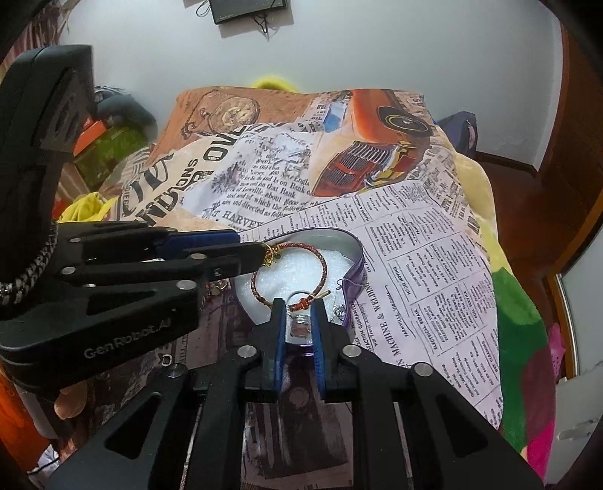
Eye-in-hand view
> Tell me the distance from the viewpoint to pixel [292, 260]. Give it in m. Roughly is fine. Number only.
0.18
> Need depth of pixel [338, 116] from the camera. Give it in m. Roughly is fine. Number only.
0.54
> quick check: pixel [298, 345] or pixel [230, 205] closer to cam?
pixel [298, 345]
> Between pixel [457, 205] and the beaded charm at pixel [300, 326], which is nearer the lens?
beaded charm at pixel [300, 326]
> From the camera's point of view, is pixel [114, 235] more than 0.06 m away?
Yep.
